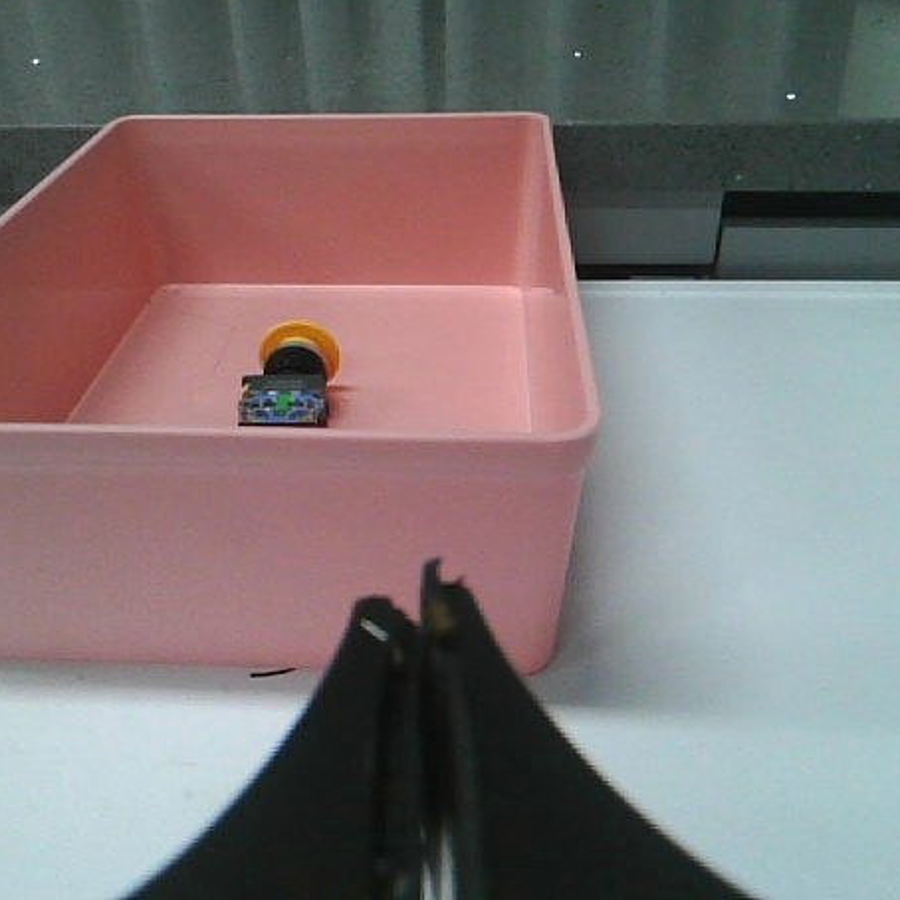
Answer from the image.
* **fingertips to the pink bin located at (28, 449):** 0.19 m
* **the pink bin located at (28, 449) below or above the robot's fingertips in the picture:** above
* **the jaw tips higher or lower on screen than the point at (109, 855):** higher
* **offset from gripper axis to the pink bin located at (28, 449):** 0.11 m left, 0.04 m down
